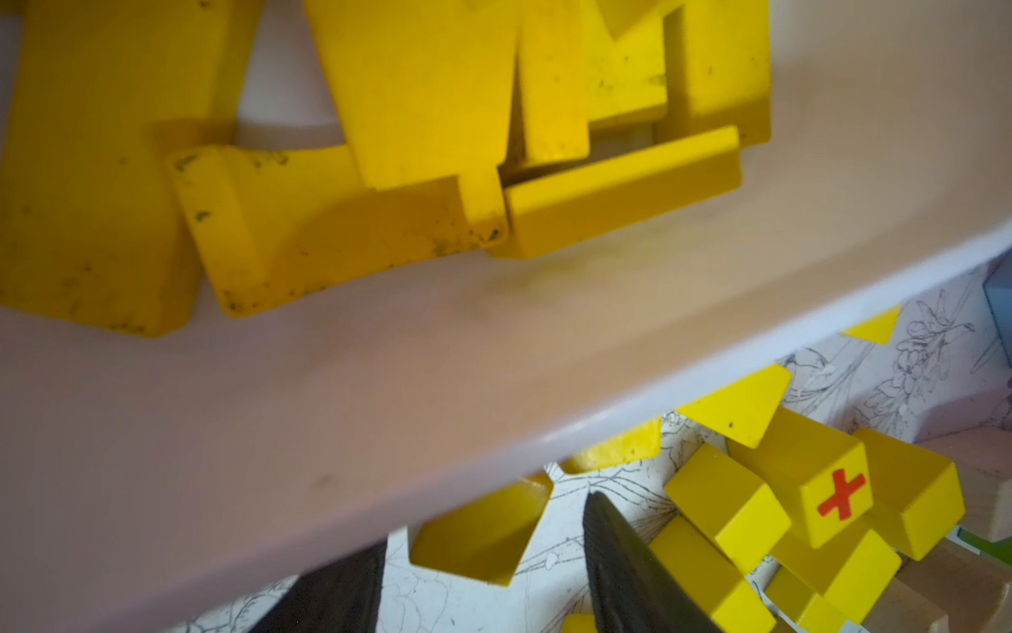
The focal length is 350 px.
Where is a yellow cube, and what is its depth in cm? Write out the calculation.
Position in the image: (718, 493)
Endpoints: (702, 533), (757, 476)
Size in pixels = √((757 - 702)² + (533 - 476)²) = 79 px
Real size ≈ 2.6 cm
Depth = focal length · real size / size in pixels = 350 · 2.6 / 79 = 11.5 cm
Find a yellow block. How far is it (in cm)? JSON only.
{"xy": [132, 71], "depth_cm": 6.5}
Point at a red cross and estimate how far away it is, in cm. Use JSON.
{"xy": [838, 502], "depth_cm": 12.1}
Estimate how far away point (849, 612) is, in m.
0.132
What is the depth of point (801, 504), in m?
0.118
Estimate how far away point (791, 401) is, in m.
0.149
